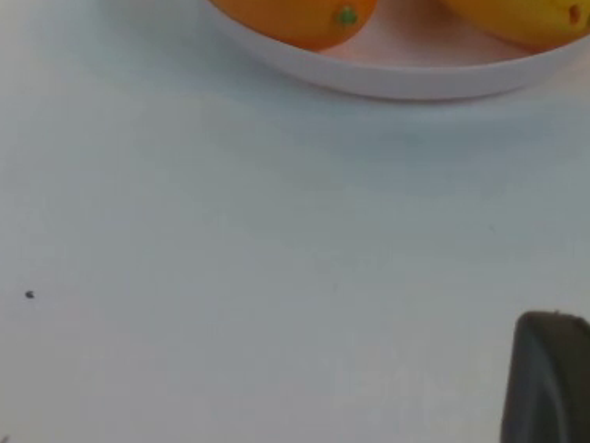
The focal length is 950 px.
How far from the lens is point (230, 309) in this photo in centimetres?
27.8

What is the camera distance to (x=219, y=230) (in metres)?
0.30

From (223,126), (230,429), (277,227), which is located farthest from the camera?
(223,126)

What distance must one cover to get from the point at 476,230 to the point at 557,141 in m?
0.06

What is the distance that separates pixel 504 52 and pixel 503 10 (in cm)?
2.5

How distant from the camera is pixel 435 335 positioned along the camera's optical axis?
0.900ft

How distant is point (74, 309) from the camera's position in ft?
0.90

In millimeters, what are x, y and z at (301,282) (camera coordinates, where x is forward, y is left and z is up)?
(287, -2, -18)

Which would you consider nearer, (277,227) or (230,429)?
(230,429)

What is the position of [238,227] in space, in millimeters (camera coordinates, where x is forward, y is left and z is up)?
(302, 18, -2)

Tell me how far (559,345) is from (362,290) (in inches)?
7.19

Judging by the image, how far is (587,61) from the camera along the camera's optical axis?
0.38 metres

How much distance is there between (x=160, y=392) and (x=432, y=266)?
0.09m

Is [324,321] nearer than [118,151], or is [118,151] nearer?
[324,321]

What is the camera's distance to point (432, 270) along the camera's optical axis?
11.52 inches

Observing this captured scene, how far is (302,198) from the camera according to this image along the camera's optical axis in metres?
0.31

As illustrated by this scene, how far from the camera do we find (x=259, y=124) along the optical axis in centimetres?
34.0
